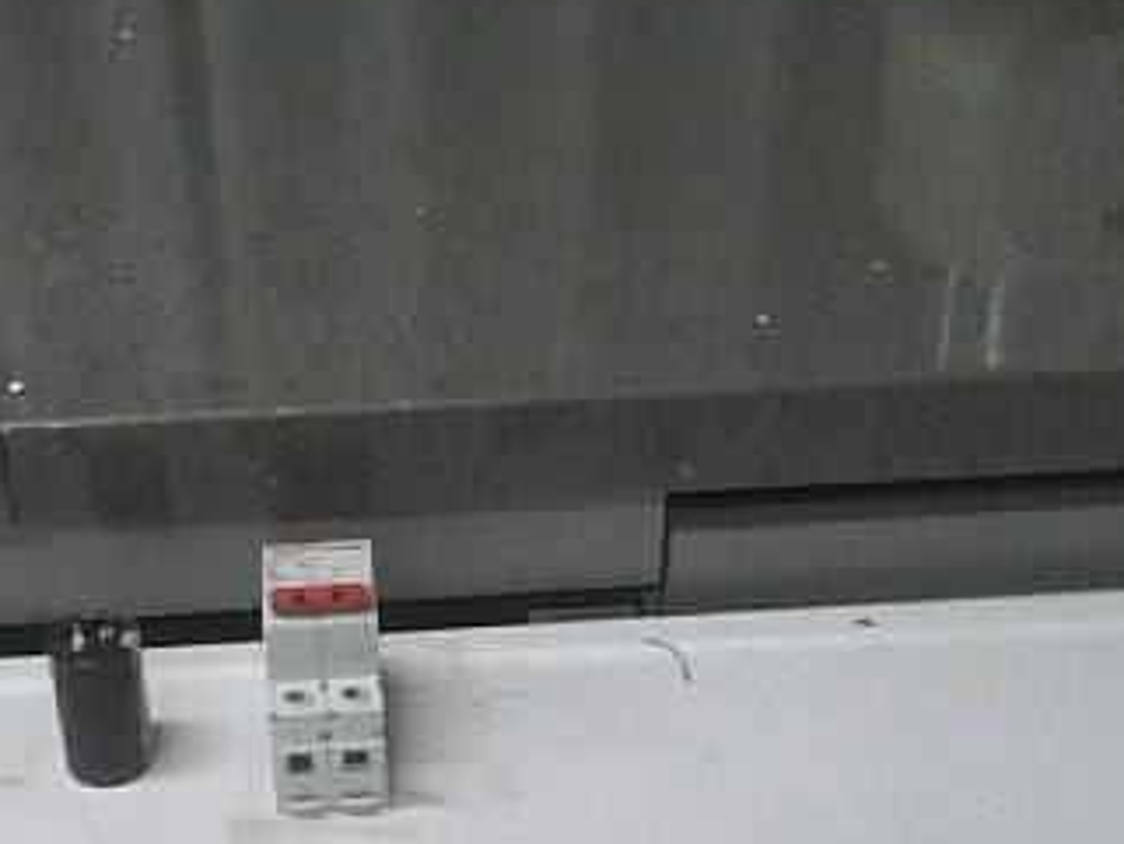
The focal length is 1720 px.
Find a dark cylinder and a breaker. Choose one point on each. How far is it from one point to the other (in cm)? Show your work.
Dark cylinder: at (96, 656), depth ≈ 53.7 cm
Breaker: at (320, 604), depth ≈ 52.0 cm
Offset in the image plane ≈ 7.2 cm
Depth offset = 53.7 - 52.0 = 1.7 cm
Straight-line distance = sqrt(offset in the image plane^2 + depth offset^2) = sqrt(7.2^2 + 1.7^2) = 7.4 cm
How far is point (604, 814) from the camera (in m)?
0.54
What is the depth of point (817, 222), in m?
0.67
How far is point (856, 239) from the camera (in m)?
0.65
